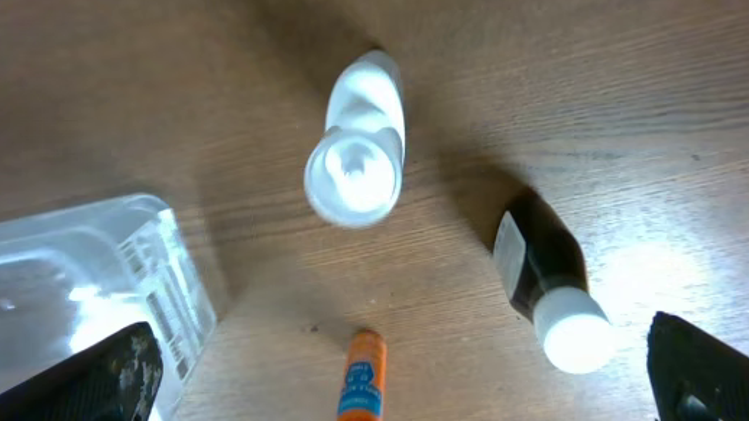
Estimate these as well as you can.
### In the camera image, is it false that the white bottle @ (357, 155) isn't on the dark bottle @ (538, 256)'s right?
No.

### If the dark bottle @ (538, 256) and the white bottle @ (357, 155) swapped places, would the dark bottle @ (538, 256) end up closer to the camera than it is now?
Yes.

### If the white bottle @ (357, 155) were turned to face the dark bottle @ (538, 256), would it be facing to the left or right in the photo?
Right.

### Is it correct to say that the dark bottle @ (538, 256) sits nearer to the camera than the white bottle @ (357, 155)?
No.

